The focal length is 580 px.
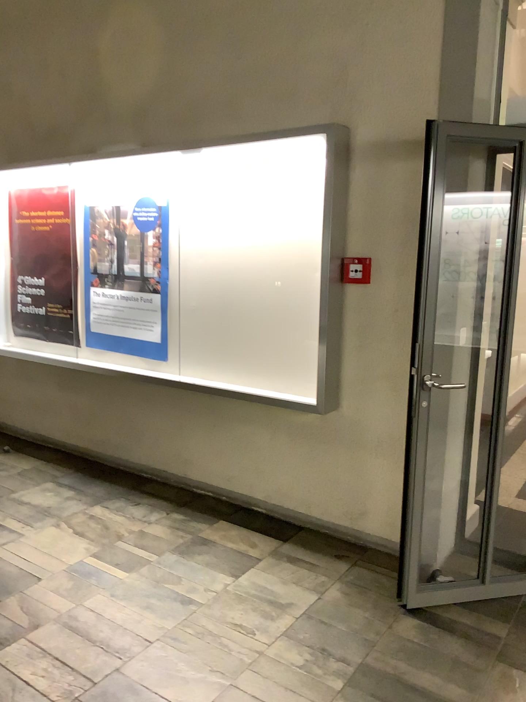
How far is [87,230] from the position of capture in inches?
163

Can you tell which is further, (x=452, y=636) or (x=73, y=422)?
(x=73, y=422)

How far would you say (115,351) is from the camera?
13.5 feet

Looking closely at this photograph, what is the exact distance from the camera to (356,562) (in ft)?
9.88

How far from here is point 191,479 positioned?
12.7 ft

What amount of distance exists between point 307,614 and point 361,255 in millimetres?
1756

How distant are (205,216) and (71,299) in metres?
1.42

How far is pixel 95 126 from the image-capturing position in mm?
4062

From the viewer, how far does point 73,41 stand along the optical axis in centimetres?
409

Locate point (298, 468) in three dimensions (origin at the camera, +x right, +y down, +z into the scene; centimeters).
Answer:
(22, 74, 341)

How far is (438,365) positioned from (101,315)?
8.06 feet

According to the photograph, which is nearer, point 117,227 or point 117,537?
point 117,537

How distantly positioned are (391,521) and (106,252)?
257 cm

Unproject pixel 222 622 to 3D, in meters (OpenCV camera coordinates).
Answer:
(-0.17, 1.20, 2.51)

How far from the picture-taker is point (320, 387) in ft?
10.5

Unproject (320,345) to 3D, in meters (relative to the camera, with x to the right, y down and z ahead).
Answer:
(0.32, 0.01, 3.16)

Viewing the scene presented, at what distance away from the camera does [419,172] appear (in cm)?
275

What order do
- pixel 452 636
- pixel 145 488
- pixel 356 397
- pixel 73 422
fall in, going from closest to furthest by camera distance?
pixel 452 636, pixel 356 397, pixel 145 488, pixel 73 422

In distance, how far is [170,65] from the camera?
3629 millimetres

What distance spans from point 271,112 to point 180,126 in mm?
679

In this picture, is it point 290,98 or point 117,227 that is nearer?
point 290,98

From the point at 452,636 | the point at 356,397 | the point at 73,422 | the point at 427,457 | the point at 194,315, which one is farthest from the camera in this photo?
the point at 73,422

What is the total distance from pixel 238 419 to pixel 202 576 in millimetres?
1026
